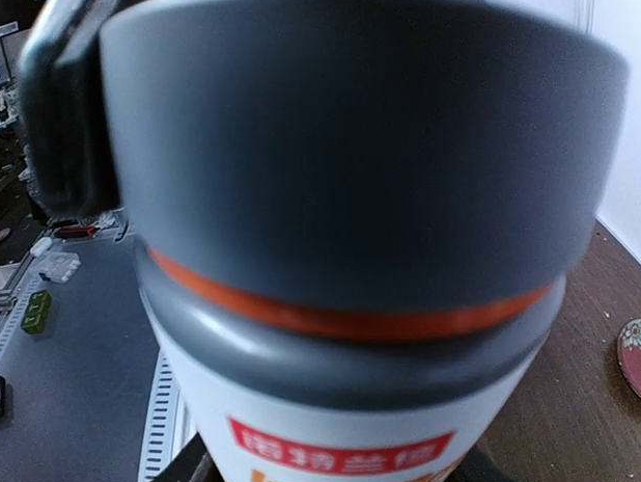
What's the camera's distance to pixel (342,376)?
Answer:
39 millimeters
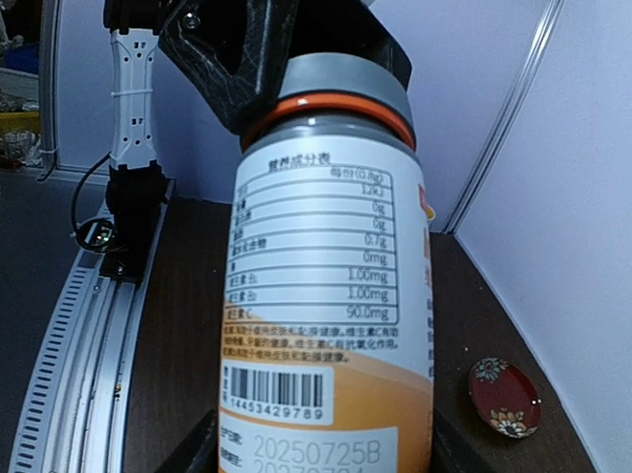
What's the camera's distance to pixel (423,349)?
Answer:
73 millimeters
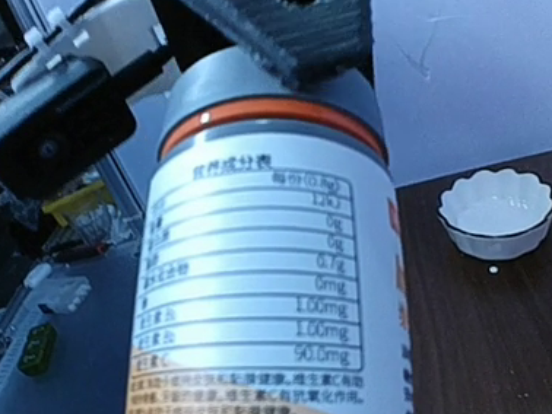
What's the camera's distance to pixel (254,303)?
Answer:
69 millimeters
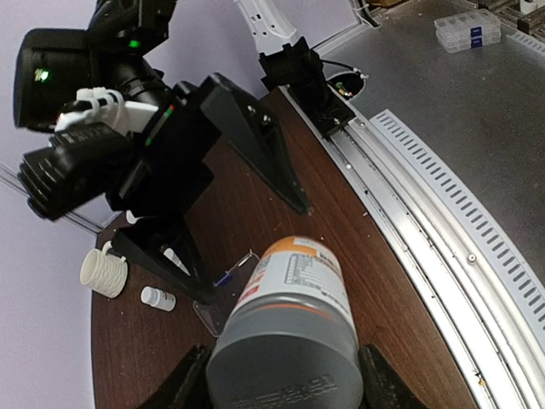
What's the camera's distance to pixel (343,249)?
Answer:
372 millimeters
